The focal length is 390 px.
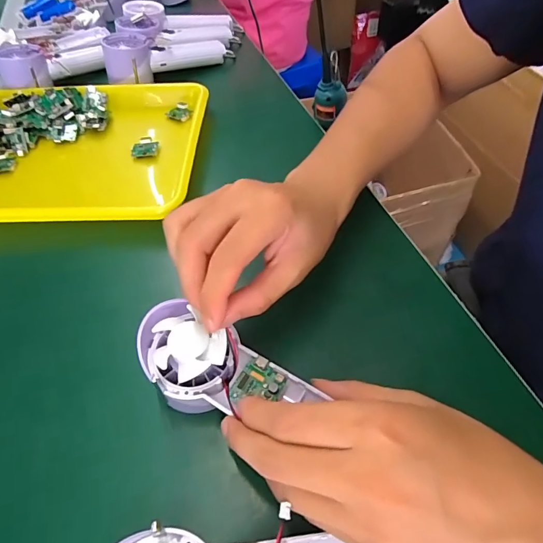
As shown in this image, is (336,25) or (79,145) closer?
(79,145)

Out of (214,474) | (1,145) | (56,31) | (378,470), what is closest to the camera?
(378,470)

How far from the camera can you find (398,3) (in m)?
1.422

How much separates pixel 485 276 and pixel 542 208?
14.4 cm

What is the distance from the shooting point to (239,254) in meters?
0.217

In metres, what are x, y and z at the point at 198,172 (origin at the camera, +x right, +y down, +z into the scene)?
(-0.086, -0.116, 0.449)

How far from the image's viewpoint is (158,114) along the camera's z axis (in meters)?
0.513

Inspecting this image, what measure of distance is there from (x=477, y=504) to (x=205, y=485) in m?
0.152

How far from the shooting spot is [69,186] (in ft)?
1.448

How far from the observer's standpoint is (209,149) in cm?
45.3

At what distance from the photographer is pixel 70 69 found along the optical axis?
549 mm

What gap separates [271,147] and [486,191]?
37.98 inches

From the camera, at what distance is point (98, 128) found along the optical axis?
48.0cm

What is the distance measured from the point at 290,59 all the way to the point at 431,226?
1.991 ft

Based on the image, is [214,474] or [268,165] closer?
[214,474]

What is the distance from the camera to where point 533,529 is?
171 mm

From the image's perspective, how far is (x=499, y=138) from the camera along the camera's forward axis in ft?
3.656

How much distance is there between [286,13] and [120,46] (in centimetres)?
62.1

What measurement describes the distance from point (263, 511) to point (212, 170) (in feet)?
1.149

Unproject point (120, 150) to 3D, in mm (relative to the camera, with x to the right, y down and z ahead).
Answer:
(-192, -153, 481)

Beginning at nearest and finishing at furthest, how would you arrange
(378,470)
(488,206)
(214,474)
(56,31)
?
1. (378,470)
2. (214,474)
3. (56,31)
4. (488,206)

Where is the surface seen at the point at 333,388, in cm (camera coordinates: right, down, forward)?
(3.8, 7.3, 25.0)

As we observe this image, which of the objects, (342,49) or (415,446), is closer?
(415,446)
